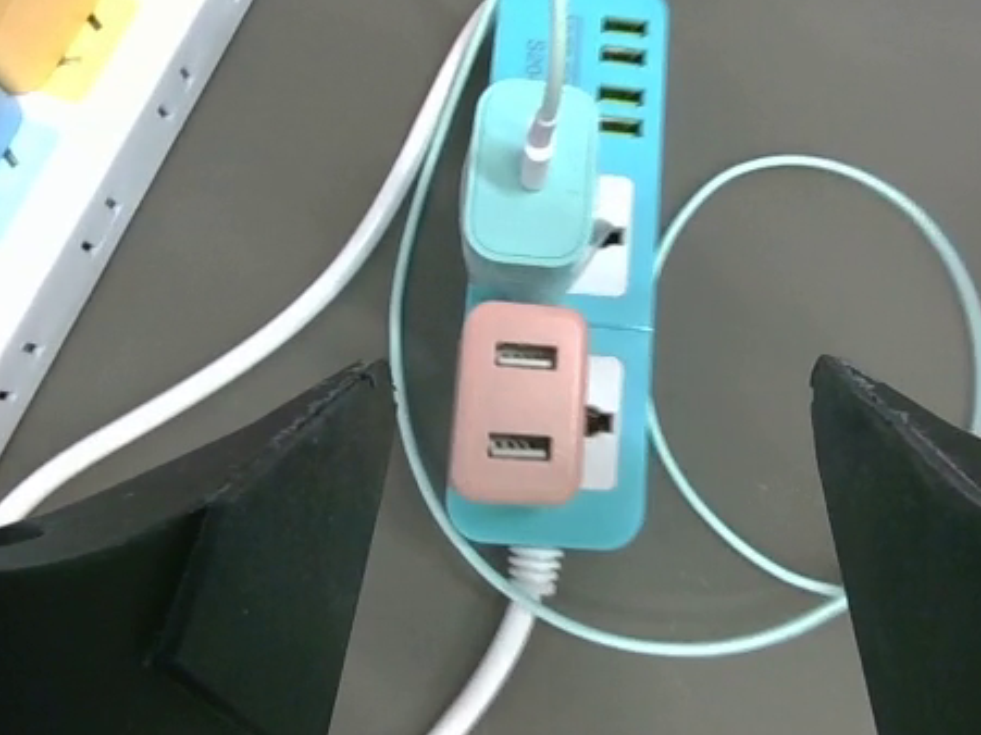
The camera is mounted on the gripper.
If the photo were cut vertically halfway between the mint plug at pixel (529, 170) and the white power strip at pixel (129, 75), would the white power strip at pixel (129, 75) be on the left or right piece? left
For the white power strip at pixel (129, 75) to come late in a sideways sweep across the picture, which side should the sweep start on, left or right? right
